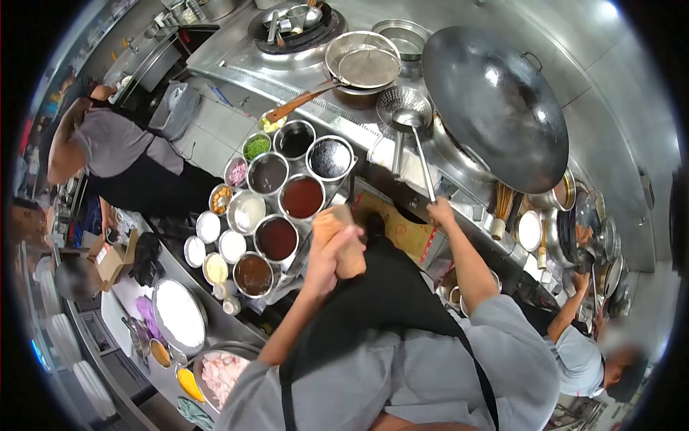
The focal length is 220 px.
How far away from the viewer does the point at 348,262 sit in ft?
1.24

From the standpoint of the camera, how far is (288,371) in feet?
0.69

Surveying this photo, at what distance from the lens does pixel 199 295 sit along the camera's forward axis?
2.301 ft

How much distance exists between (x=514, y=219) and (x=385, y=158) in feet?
2.16

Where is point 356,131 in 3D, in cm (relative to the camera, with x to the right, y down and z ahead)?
(2.6, -36.8, 86.3)

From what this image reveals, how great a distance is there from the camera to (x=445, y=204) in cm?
66.2

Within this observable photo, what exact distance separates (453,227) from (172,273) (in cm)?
102.6

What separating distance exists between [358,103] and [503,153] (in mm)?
633

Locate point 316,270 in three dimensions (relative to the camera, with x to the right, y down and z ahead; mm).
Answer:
(-56, 85, 363)

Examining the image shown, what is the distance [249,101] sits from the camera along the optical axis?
4.989ft

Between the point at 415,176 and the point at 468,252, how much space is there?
0.37 metres

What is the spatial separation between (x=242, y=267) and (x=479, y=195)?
1011mm

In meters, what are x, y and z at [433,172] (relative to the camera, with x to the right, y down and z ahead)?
(0.309, -0.179, 0.770)

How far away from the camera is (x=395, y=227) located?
158.2cm

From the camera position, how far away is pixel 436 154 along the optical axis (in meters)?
0.87

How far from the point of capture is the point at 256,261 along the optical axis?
2.325 ft

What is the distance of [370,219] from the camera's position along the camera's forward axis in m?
1.58
